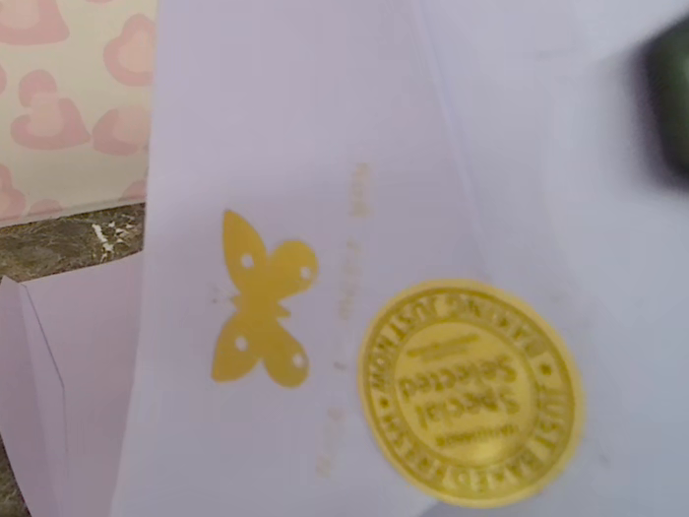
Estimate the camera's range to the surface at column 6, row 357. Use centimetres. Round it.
The camera is 40 cm from the surface at column 6, row 357.
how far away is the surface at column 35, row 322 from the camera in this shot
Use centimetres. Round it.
That's 46 cm.
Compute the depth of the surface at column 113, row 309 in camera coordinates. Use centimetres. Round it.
It's about 48 cm away.
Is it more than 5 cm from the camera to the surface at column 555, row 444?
Yes
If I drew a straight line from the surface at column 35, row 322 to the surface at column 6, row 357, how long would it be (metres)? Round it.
Best guess: 0.06 m.
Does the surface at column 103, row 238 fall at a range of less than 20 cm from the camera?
No
